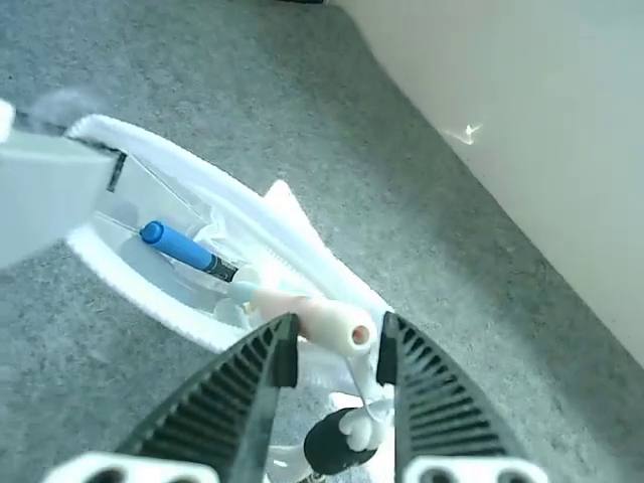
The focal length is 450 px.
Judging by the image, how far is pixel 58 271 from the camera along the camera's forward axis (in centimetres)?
28.8

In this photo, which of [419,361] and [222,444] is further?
[419,361]

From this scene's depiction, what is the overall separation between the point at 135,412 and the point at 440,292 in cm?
24.3

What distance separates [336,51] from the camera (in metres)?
0.561

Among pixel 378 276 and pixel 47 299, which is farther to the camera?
pixel 378 276

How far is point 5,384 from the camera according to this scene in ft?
0.793

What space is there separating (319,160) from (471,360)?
0.222 meters

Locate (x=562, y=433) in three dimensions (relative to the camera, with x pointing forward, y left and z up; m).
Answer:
(0.336, -0.170, -0.141)

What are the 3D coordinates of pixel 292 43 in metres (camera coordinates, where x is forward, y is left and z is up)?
(0.540, 0.049, 0.236)

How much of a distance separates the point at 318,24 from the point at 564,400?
0.507 m

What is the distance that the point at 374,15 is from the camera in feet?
1.889

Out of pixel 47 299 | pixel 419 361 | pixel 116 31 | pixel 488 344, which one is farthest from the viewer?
pixel 116 31

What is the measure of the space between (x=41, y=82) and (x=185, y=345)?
263 mm

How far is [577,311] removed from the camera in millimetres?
420

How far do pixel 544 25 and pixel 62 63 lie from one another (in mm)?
426

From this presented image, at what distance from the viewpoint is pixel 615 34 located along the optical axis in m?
0.360

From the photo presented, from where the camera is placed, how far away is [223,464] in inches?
3.04

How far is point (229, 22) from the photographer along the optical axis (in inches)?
20.63

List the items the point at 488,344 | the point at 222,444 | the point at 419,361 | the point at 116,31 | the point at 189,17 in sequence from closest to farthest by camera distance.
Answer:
1. the point at 222,444
2. the point at 419,361
3. the point at 488,344
4. the point at 116,31
5. the point at 189,17

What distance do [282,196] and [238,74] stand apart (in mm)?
166

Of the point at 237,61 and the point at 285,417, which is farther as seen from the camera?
the point at 237,61

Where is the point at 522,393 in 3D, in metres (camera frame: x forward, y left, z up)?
(0.346, -0.144, -0.115)

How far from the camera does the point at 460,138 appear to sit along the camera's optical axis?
0.507 meters
